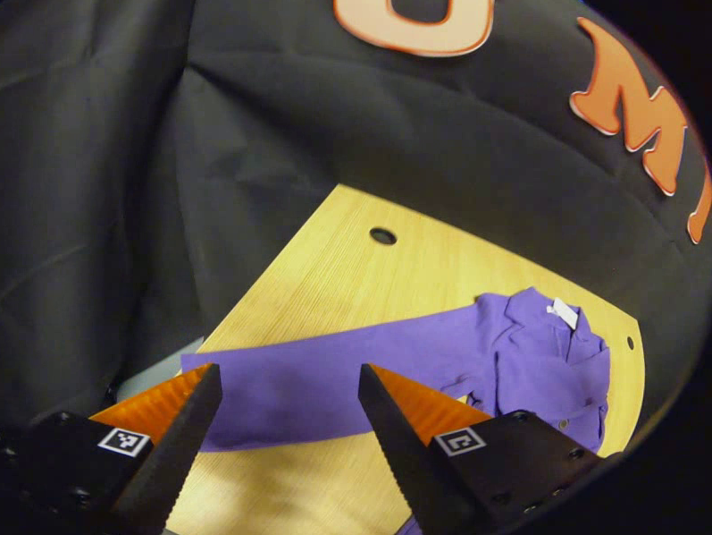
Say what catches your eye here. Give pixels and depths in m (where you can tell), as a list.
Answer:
- wooden table (343, 283): 0.439 m
- purple garment (523, 364)

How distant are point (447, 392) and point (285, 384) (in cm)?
20.6

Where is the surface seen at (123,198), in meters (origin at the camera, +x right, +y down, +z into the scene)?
(-0.484, -0.168, 0.442)

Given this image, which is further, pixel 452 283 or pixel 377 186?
pixel 377 186

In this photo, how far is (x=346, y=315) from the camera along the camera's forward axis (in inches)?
15.46

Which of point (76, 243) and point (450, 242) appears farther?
point (450, 242)

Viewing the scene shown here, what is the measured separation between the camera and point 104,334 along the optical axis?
452mm

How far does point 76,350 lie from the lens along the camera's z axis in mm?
361

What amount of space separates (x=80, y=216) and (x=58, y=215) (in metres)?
0.05

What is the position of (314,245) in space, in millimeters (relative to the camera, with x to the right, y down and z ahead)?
(-72, -43, 487)

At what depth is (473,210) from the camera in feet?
2.04

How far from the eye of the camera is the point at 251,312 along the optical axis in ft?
1.15

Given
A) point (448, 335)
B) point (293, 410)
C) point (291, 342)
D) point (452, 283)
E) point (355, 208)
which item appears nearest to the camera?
point (293, 410)

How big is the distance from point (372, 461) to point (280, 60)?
779mm

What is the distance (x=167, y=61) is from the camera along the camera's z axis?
1.216ft

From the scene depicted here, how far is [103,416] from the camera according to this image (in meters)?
0.06

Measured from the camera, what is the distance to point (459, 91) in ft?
1.35

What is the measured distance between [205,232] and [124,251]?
269mm
